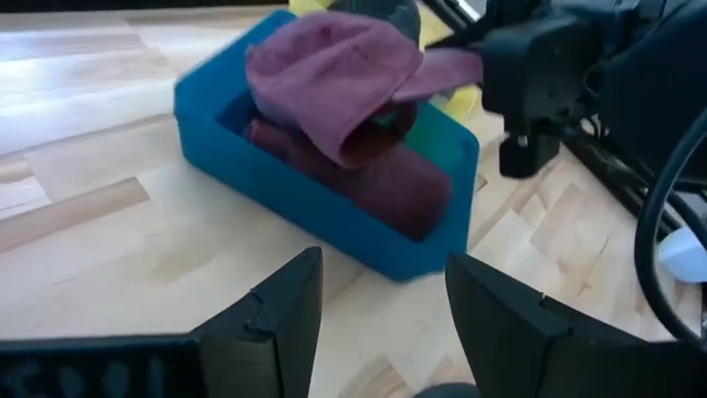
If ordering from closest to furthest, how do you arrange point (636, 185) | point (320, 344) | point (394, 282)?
point (320, 344) → point (394, 282) → point (636, 185)

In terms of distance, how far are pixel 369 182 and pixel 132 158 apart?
0.615 feet

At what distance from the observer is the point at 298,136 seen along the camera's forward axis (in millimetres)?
265

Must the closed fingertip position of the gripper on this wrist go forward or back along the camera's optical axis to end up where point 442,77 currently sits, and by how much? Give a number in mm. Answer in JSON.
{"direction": "forward", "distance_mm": 102}

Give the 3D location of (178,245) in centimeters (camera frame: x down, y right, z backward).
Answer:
(3.2, -12.9, -25.8)

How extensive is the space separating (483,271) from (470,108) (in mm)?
512

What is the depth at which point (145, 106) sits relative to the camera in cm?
30.7

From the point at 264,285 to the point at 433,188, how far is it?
258 millimetres

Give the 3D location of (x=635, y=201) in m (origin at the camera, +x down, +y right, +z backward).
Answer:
(-0.001, 0.486, -0.616)

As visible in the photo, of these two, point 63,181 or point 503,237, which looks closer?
point 63,181

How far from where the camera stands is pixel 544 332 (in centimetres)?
6.2

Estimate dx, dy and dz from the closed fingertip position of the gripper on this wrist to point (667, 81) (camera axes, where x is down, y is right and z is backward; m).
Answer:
(-0.066, 0.110, -0.027)

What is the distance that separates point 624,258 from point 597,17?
0.469m

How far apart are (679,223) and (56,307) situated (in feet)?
2.835

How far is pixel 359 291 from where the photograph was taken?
30.5 centimetres

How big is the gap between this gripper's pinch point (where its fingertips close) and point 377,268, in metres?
0.208

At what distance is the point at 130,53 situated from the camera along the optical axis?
330mm

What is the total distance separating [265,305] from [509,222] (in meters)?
0.437

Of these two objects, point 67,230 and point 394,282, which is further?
point 394,282

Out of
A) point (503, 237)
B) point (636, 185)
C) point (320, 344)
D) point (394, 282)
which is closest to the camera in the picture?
point (320, 344)

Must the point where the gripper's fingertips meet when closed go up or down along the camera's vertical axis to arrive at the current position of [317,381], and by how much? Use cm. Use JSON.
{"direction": "down", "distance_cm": 10.8}

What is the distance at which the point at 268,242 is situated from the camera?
29.1 cm

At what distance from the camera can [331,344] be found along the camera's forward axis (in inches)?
10.64

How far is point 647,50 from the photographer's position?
13.8 centimetres

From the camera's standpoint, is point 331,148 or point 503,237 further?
point 503,237

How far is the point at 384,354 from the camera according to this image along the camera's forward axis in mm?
285

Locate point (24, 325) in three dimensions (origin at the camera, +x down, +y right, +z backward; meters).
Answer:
(0.070, -0.188, -0.201)
